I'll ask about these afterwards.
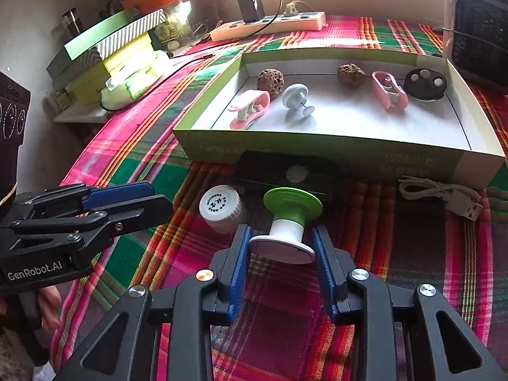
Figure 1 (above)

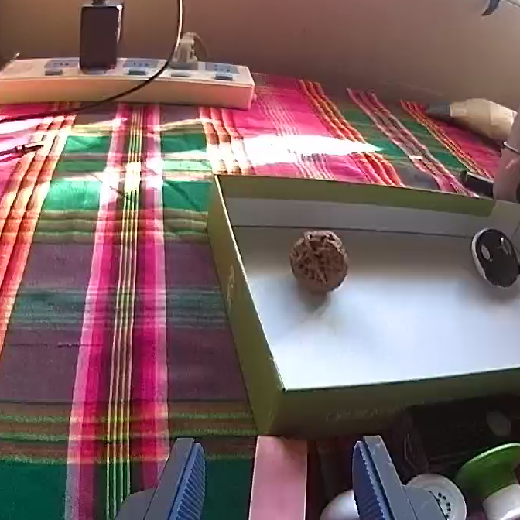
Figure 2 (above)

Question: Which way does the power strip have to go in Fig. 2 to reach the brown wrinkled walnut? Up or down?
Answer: down

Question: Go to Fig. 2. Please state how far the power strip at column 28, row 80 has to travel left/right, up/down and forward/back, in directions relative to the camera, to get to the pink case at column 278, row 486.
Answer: right: 230 mm, then down: 281 mm, then back: 209 mm

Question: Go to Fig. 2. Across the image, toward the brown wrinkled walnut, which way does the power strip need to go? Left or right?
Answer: right

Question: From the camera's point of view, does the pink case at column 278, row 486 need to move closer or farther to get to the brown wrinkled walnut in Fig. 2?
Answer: farther

